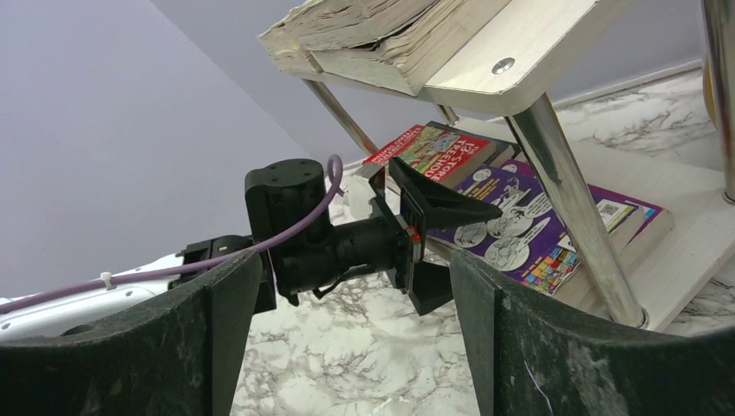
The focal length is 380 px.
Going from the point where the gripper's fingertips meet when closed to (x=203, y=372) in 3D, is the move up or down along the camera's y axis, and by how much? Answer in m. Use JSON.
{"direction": "down", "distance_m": 0.023}

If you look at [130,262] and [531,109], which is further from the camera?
[130,262]

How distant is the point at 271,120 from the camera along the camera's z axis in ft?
3.409

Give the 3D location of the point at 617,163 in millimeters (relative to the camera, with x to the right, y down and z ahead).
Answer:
(298, -57, 450)

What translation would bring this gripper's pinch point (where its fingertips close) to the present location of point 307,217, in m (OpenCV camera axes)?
(-0.046, -0.013, 0.168)

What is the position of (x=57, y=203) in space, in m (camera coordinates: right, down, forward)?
(-0.577, -0.014, 0.684)

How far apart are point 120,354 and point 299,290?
293 mm

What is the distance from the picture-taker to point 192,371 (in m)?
0.090

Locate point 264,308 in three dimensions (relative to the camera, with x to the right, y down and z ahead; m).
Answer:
(-0.095, 0.088, 0.336)

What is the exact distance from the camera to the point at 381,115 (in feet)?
2.924

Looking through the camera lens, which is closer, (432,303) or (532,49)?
(532,49)

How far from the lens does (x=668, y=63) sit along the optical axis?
579 mm

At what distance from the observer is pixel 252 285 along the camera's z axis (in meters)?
0.137

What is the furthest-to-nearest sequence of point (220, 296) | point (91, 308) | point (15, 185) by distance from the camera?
point (15, 185) → point (91, 308) → point (220, 296)

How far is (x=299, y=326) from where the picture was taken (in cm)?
73.3

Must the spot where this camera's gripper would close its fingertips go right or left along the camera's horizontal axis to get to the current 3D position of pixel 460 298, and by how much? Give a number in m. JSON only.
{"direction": "right", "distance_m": 0.039}

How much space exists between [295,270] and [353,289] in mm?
374

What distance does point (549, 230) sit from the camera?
13.75 inches

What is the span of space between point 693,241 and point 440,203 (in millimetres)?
238

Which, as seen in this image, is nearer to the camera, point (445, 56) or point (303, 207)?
point (445, 56)

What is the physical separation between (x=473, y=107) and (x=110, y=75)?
2.792ft

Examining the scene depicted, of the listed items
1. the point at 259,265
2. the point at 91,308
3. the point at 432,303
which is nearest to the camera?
the point at 259,265

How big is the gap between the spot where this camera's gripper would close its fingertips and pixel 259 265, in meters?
0.038

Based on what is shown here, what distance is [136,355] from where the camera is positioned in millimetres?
68

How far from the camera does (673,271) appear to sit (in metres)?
0.339

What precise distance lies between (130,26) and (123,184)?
35.3cm

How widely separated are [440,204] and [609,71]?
492mm
